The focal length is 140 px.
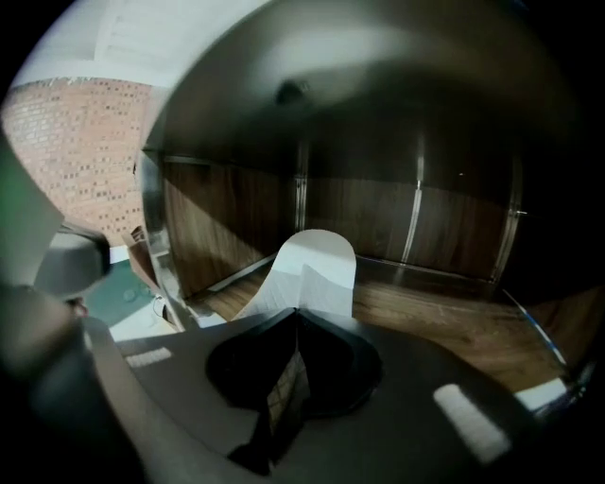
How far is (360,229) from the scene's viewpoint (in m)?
0.42

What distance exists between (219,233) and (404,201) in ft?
1.51

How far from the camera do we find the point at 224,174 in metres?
0.23

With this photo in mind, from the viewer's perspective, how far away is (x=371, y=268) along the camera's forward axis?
35.5cm

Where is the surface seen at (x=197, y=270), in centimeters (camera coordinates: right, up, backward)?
(-17.7, -5.6, -21.0)

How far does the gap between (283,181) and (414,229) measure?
40.8cm

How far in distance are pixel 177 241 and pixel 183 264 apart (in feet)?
0.13

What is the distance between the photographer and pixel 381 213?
0.38 metres

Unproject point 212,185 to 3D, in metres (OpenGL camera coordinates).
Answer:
(-0.152, 0.090, -0.214)

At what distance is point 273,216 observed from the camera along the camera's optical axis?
1.281 ft

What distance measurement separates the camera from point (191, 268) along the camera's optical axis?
7.85 inches

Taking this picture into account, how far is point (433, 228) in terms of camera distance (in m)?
0.32

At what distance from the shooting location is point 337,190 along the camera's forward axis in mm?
426

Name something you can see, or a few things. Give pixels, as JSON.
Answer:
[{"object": "white slipper", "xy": [309, 267]}]

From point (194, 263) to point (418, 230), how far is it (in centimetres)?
53.4

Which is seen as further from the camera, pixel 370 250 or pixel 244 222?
pixel 370 250

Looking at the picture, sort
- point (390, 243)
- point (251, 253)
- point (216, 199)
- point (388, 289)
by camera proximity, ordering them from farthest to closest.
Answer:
1. point (390, 243)
2. point (251, 253)
3. point (388, 289)
4. point (216, 199)

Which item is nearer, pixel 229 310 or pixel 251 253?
pixel 229 310
